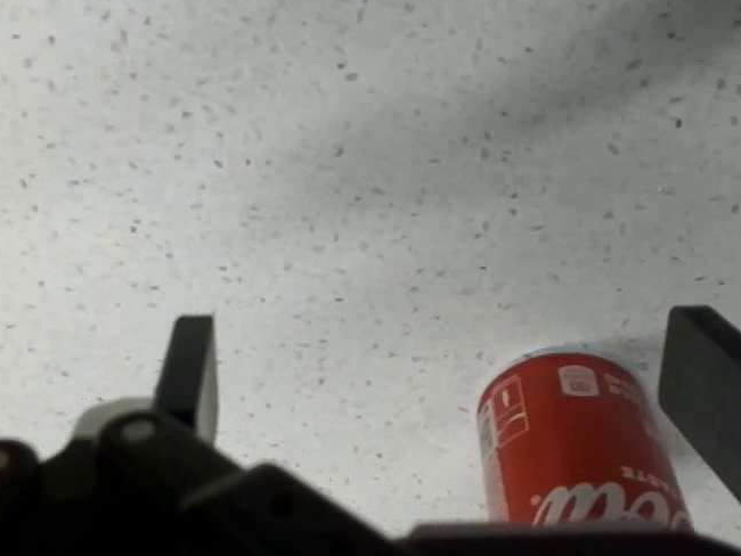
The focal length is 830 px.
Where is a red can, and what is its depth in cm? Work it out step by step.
Location: (576, 460)
Edge pixels: (479, 434), (660, 441)
Size in pixels = sqrt((660 - 479)^2 + (441 - 434)^2) = 181 px
True size: about 5.4 cm
Distance = focal length * true size / size in pixels = 830 * 5.4 / 181 = 24.8 cm
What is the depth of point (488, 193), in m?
0.247
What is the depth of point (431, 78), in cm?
22.9
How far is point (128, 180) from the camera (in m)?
0.258
